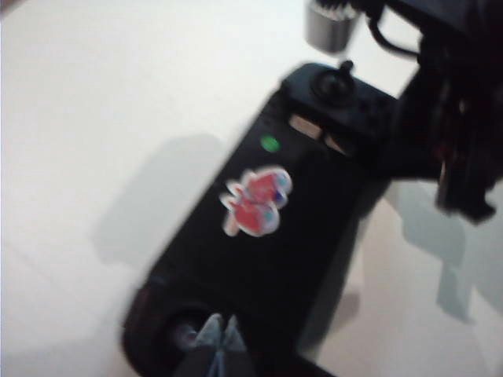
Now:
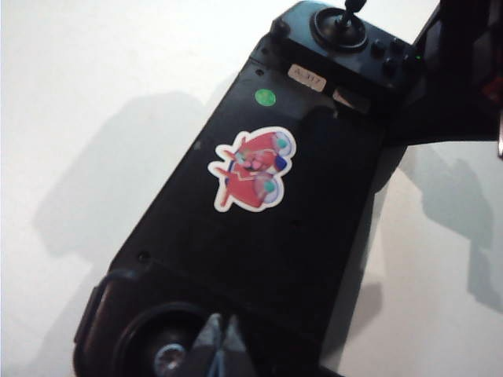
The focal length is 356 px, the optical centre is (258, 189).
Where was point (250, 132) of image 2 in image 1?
[256, 173]
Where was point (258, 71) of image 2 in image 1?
[266, 122]
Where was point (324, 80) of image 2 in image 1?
[319, 129]
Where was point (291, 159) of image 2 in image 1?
[288, 195]
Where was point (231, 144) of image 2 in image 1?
[241, 183]
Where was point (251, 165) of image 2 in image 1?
[255, 199]
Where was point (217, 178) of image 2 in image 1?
[228, 210]
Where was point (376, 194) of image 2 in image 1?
[359, 221]
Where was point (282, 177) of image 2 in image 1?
[279, 209]
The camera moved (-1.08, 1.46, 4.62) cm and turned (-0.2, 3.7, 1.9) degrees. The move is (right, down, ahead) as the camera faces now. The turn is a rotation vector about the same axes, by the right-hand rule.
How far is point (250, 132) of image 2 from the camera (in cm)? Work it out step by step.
In image 1: (256, 173)
Lens distortion: small
With the camera's turn undone = (256, 173) rotated by (0.2, -3.7, -1.9) degrees = (232, 172)
Shift in y = 172 - 132 = 40 px
Pixels from centre = 172 - 189 = -17 px
Depth = (focal length * move down - pixels from centre * move ahead) / shift = (356 * 1.46 - (-17) * 4.62) / 40 = (519.76 - (-78.54)) / 40 = 598.3 / 40 = 15.0 cm
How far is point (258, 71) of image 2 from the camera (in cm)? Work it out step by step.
In image 1: (266, 122)
Lens distortion: small
With the camera's turn undone = (266, 122) rotated by (0.2, -3.7, -1.9) degrees = (241, 121)
Shift in y = 121 - 71 = 50 px
Pixels from centre = 121 - 189 = -68 px
Depth = (focal length * move down - pixels from centre * move ahead) / shift = (356 * 1.46 - (-68) * 4.62) / 50 = (519.76 - (-314.16)) / 50 = 833.92 / 50 = 16.7 cm
